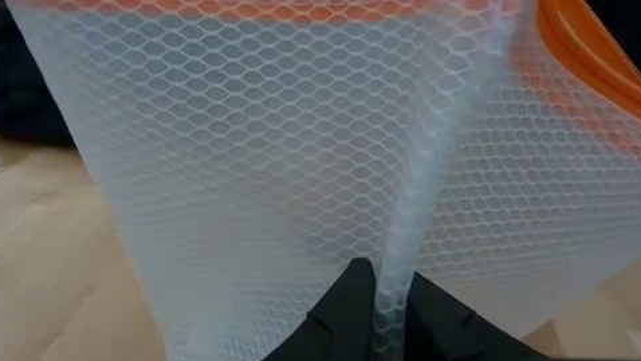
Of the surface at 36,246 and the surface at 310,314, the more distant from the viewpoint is the surface at 36,246.
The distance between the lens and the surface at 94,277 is 9.8 inches.
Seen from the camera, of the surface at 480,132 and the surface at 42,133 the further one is the surface at 42,133.
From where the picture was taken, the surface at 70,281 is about 9.7 inches away.
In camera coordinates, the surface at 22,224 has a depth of 11.2 inches.
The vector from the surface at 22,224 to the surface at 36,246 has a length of 1.1 inches.
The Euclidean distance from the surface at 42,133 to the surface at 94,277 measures 7.1 inches.
